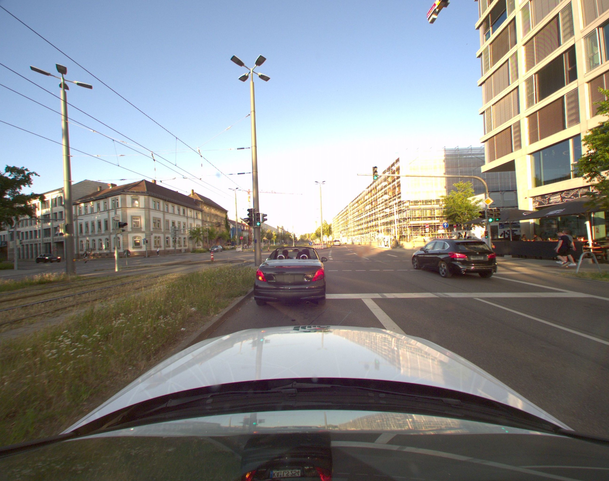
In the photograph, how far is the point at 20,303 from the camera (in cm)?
651

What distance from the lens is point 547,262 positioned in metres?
12.3

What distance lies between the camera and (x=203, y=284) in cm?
683

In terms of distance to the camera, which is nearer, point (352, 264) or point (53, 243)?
point (352, 264)

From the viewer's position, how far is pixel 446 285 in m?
7.55

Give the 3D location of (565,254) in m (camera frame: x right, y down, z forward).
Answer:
(12.13, 0.69, 10.78)

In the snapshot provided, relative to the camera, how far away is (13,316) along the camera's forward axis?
203 inches

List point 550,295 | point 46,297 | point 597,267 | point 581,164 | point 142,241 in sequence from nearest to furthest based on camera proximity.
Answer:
point 550,295, point 46,297, point 581,164, point 597,267, point 142,241

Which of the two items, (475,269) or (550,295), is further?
(475,269)

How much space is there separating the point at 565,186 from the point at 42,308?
2869cm

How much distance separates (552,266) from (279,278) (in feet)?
45.8

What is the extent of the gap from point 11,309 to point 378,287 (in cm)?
973

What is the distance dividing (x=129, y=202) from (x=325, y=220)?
37659 mm

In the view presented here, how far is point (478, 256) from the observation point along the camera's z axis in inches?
306

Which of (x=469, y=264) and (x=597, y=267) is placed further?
(x=597, y=267)

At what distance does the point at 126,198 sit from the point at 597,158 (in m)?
56.5

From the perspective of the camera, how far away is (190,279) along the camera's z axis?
7576mm

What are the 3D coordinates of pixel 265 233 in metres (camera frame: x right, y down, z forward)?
(-11.10, -1.41, 57.95)

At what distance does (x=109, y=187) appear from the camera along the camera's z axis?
200ft

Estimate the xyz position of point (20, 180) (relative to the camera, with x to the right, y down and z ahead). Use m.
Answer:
(-41.57, -8.28, 32.81)

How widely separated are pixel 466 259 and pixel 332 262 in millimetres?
8546

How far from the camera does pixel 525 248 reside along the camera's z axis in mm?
14290

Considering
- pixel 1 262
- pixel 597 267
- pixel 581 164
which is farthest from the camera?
pixel 1 262
